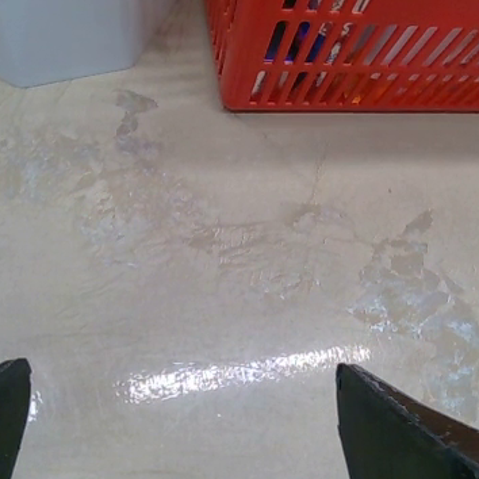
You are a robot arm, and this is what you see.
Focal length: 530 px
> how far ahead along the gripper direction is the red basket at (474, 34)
28.0 centimeters
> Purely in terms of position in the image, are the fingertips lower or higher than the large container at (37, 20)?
lower
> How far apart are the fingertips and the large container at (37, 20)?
29.8 centimeters
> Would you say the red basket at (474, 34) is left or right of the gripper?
right
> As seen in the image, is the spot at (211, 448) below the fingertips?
yes
